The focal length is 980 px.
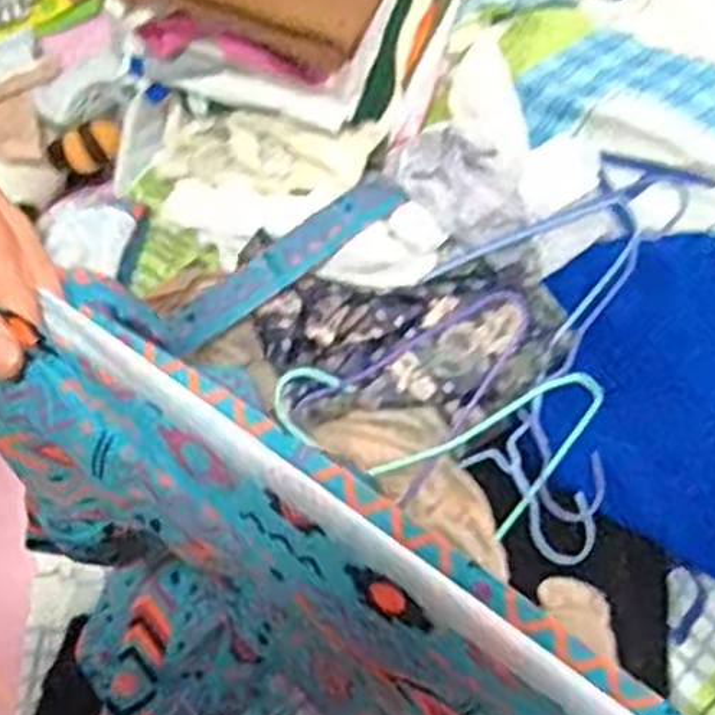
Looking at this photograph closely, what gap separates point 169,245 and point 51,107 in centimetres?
19.8

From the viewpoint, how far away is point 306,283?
0.742 m

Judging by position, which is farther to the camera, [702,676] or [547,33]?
[547,33]

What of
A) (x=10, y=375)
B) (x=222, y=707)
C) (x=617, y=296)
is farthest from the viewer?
(x=617, y=296)

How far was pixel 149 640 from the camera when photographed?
0.699m

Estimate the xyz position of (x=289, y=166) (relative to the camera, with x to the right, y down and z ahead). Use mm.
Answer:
(-55, -153, 776)

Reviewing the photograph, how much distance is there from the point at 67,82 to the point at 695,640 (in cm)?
69.1

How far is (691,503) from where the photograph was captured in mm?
729

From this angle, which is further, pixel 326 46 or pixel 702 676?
pixel 702 676

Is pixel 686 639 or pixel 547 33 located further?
pixel 547 33

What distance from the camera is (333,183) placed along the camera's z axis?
769 mm

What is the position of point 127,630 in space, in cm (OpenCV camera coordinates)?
(-16.2, 19.1, 70.0)

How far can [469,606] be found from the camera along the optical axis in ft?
1.038

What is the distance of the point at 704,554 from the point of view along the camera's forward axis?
2.351ft

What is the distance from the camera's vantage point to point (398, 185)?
78.5 centimetres

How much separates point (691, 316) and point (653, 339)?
1.29 inches

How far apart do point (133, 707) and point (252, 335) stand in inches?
10.81

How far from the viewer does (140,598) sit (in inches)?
27.63

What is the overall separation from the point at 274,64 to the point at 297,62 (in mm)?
36

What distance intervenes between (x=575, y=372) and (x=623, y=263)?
3.86 inches

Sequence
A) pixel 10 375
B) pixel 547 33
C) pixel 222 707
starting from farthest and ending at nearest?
pixel 547 33, pixel 222 707, pixel 10 375

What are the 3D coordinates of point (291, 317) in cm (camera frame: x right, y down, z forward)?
(-5.0, -3.0, 73.8)

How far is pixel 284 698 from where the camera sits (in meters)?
0.717
